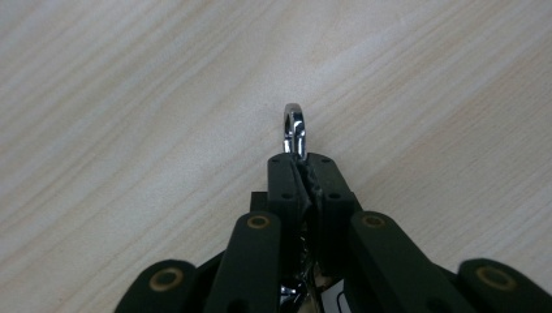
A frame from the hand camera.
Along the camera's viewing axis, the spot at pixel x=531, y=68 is 11.0 centimeters out.
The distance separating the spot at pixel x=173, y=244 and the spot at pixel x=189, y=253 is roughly 0.7 centimeters.
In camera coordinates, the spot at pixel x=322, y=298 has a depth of 8.3 centimeters.
